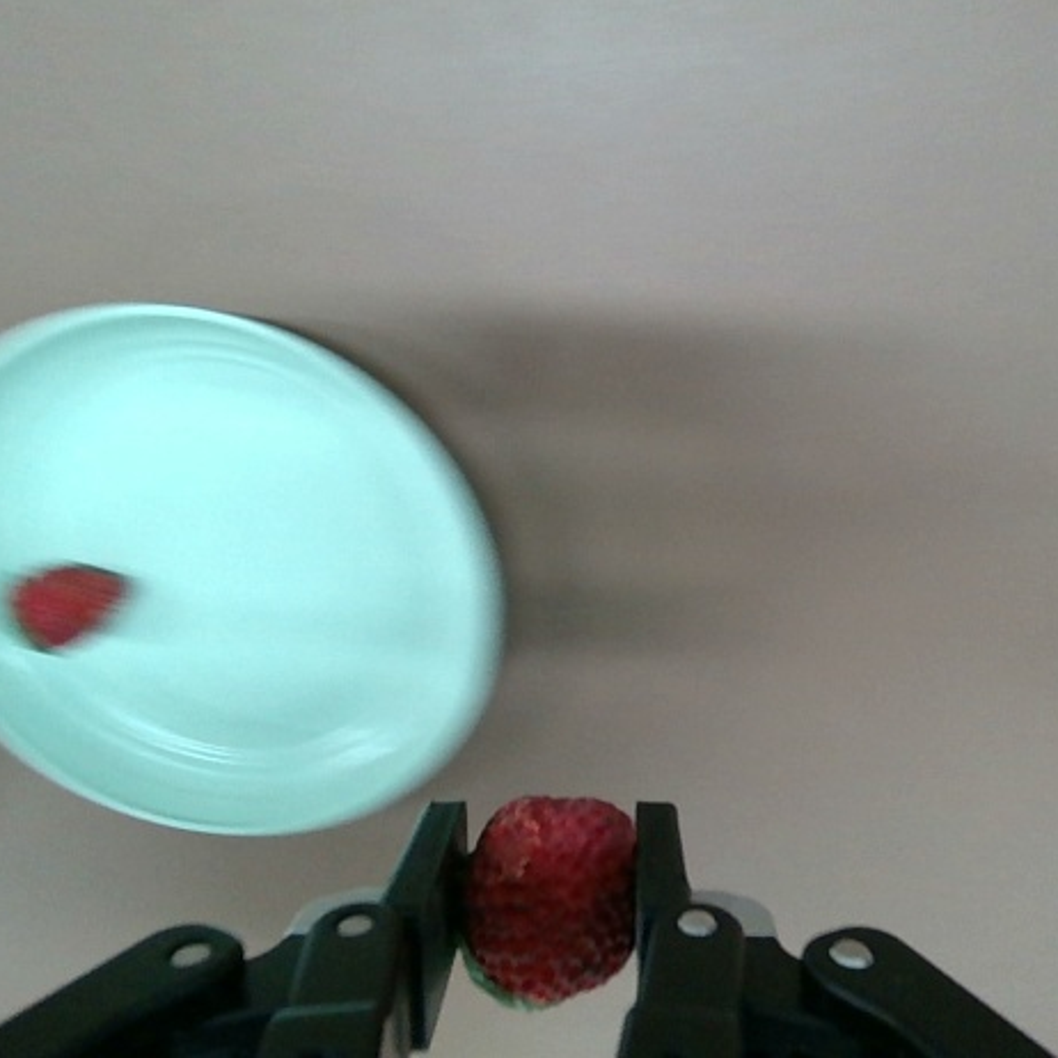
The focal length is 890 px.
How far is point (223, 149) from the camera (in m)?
0.274
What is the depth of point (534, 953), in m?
0.135
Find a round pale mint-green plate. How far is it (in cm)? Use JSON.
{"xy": [291, 667], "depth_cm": 33.4}
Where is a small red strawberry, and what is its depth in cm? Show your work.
Location: (62, 601)
Edge pixels: (56, 566), (85, 634)
Apparent size = √((85 − 56)² + (634 − 566)²) = 74 px
Actual size ≈ 2.7 cm
Depth = focal length × actual size ÷ apparent size = 890 × 2.7 ÷ 74 = 32.5 cm
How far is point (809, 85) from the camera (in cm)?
26.6
